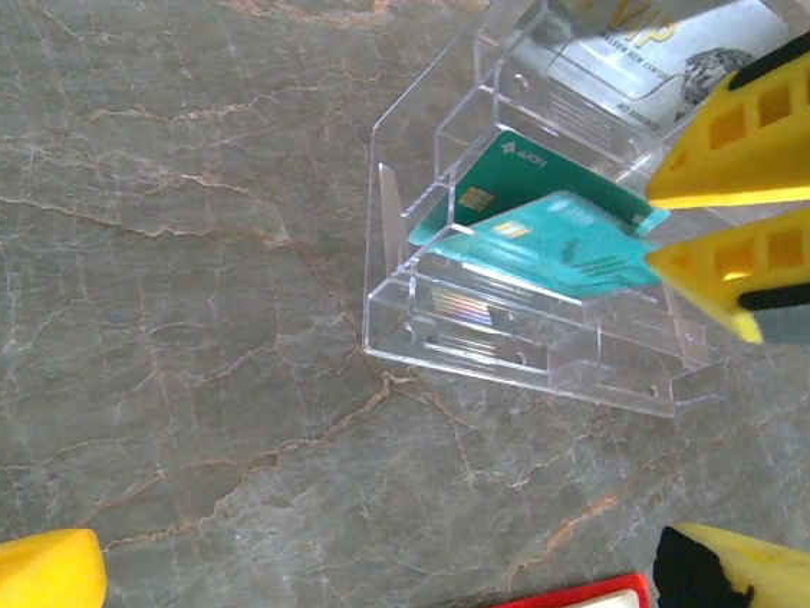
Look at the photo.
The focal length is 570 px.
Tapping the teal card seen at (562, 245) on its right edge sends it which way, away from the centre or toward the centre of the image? toward the centre
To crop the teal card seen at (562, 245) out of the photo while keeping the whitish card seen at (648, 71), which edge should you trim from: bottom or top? bottom
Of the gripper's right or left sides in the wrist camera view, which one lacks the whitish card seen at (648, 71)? left
